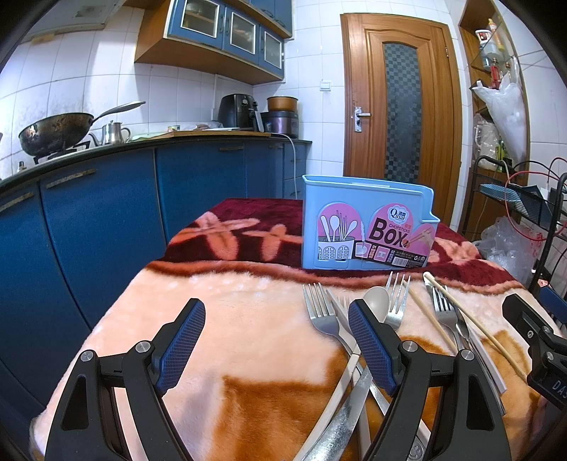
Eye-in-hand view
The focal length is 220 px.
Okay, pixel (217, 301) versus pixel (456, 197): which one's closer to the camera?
Pixel (217, 301)
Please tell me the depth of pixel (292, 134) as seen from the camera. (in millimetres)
1403mm
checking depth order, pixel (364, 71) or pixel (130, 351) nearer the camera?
Pixel (130, 351)
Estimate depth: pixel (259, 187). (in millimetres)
1119mm
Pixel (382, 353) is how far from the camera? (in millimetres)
68mm
